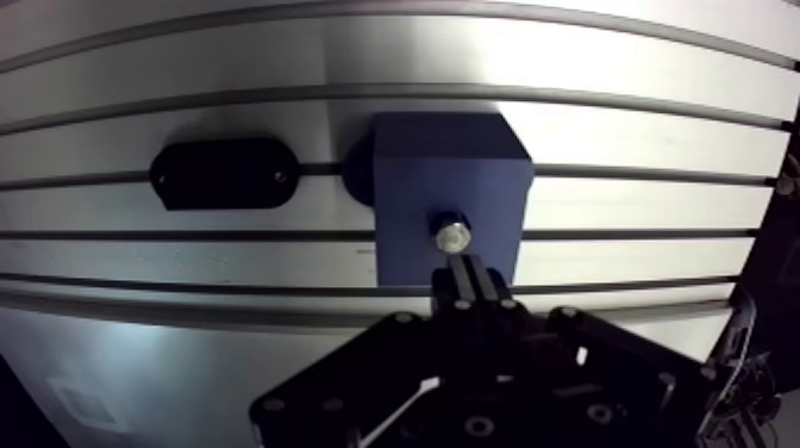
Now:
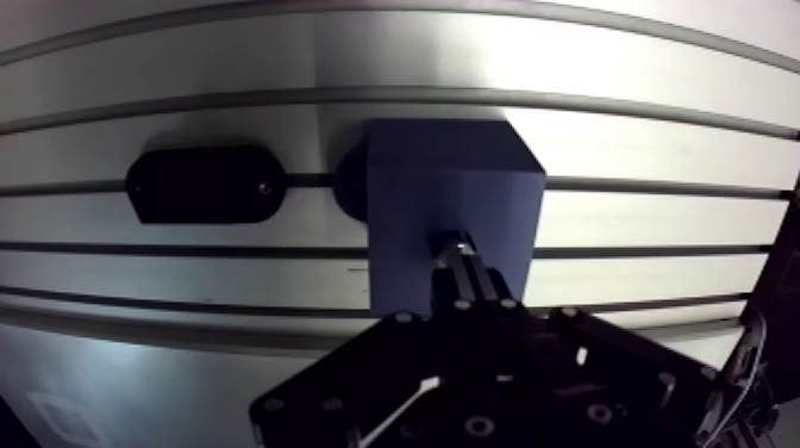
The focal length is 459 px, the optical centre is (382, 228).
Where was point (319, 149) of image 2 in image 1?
[330, 140]
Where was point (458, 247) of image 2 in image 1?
[454, 227]
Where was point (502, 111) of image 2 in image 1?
[497, 104]
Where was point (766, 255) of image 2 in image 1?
[753, 239]
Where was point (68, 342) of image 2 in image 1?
[90, 326]
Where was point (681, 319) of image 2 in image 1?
[672, 300]
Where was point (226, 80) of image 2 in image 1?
[244, 79]
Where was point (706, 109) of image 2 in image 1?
[689, 100]
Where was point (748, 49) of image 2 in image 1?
[731, 44]
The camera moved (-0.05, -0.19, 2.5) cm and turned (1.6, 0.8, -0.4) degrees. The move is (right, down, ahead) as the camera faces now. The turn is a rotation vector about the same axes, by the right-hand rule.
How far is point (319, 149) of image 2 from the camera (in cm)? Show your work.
Same point in image 1: (330, 140)
Lens distortion: small
Corrected for the turn = (330, 140) rotated by (-1.6, -0.8, 0.4) degrees = (324, 153)
Shift in x = 324 − 319 = 5 px, too small to triangulate
Depth by eye ≈ 25.0 cm
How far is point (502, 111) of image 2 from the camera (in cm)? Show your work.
Same point in image 1: (497, 104)
Lens distortion: small
Corrected for the turn = (497, 104) rotated by (-1.6, -0.8, 0.4) degrees = (490, 119)
Shift in x = 490 − 502 = -12 px
Pixels from centre = 490 − 382 = 108 px
Depth = (focal length × move right − pixels from centre × move ahead) ÷ shift = (459 × (-0.05) − 108 × 2.5) ÷ (-12) = (-22.95 − 270) ÷ (-12) = -292.95 ÷ (-12) = 24.4 cm
